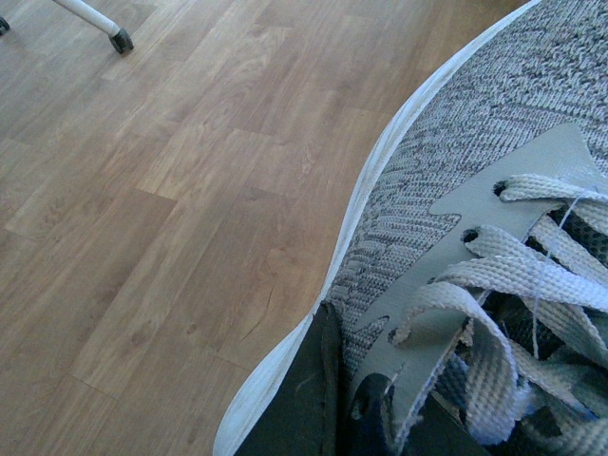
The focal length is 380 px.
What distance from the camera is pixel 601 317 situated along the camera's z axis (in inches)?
2.62

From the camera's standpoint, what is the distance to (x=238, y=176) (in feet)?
2.44

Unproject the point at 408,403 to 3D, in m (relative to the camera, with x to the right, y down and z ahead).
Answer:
(0.017, 0.027, 0.060)

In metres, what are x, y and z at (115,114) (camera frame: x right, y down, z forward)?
(-0.455, -0.287, 0.909)

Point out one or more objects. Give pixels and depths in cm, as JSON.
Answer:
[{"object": "castor", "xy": [119, 37], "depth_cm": 100.3}]

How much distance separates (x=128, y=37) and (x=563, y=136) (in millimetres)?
1196

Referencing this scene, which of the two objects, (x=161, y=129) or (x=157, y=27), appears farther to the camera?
(x=157, y=27)

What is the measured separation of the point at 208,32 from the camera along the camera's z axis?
1012 mm

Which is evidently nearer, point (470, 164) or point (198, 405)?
point (470, 164)

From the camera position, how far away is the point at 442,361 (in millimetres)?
61

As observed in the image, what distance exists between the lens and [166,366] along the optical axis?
0.58 metres

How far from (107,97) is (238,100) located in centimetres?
36.1

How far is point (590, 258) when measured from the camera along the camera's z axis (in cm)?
6.8

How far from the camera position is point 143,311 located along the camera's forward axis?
63.3 centimetres

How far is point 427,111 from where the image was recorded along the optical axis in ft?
0.38

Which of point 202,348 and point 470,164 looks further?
point 202,348

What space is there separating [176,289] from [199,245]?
87mm

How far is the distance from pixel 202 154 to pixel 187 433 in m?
0.52
